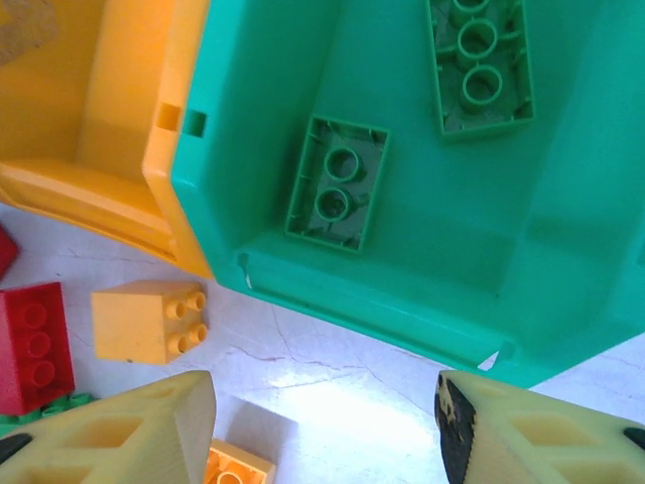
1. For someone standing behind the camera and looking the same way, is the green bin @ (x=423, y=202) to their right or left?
right
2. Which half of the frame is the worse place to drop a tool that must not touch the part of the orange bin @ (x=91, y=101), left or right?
left
